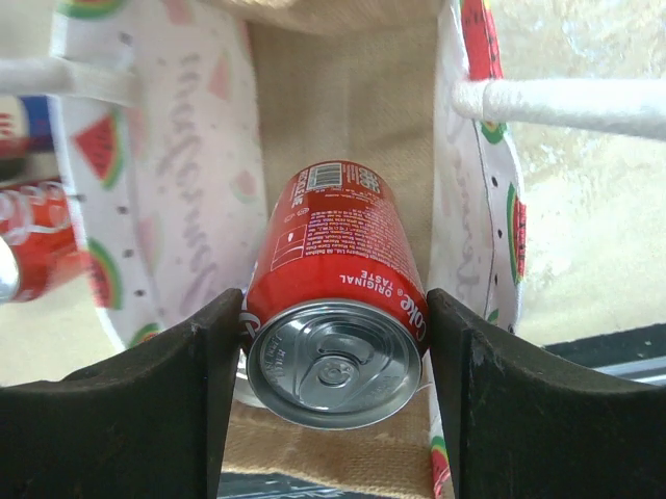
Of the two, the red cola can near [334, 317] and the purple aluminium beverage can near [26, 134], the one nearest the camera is the red cola can.
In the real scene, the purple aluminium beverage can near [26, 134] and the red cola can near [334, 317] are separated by 23.3cm, point to point.
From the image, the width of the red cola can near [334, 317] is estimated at 5.6cm.
